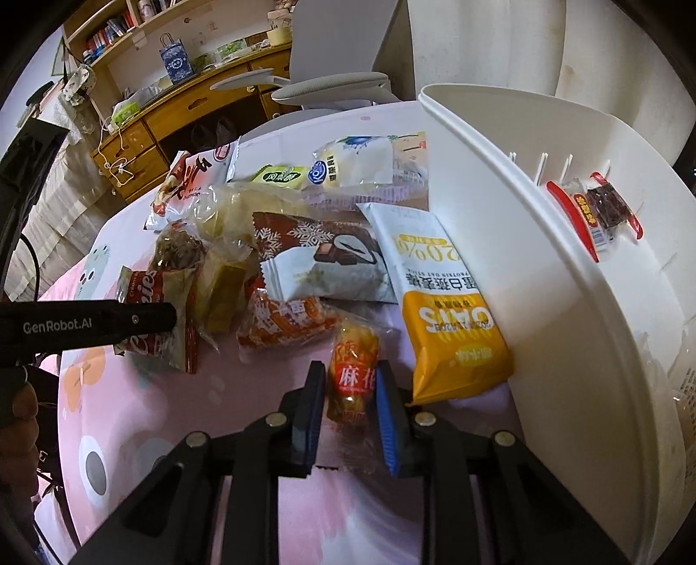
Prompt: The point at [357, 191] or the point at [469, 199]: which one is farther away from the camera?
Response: point at [357, 191]

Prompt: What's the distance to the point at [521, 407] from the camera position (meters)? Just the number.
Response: 0.099

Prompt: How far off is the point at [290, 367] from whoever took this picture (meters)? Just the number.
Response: 0.137

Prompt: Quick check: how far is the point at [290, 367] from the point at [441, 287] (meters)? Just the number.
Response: 0.088

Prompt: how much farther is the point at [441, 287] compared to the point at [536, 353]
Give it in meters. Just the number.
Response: 0.041

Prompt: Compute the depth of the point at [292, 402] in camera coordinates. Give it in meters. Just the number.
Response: 0.090

